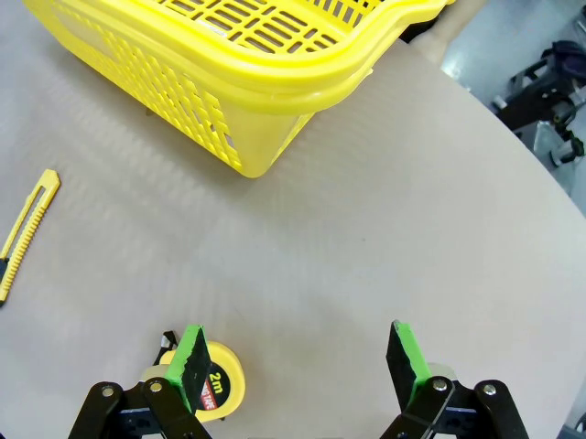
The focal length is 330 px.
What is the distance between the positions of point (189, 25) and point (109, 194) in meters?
0.214

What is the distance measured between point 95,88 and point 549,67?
1.864 meters

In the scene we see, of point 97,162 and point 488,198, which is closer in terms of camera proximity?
point 97,162

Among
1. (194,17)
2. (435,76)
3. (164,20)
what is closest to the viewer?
(164,20)

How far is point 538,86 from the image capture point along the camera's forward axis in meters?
1.196

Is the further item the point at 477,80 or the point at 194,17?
the point at 477,80

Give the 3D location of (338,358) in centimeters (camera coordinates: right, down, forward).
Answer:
(3.5, 10.3, 24.5)

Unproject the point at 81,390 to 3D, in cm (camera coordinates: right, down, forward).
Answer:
(-17.6, 13.5, 21.0)

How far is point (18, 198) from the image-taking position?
0.759 feet

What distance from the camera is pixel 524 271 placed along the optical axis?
11.18 inches

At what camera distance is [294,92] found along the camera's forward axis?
0.250ft

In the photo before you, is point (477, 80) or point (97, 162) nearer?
point (97, 162)

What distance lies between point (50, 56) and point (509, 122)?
5.978 feet

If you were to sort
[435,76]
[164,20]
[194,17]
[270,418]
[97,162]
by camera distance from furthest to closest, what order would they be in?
[435,76]
[194,17]
[97,162]
[270,418]
[164,20]

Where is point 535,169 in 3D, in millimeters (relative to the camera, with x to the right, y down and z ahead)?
(284, -68, 312)

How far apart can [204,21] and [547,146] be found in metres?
1.217

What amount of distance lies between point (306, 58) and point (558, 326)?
397 mm

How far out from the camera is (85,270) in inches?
9.09

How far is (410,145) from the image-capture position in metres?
0.289

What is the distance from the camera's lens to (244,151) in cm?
18.9

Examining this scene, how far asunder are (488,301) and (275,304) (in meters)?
0.201

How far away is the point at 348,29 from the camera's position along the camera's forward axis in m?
0.291

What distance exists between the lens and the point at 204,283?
24.3cm
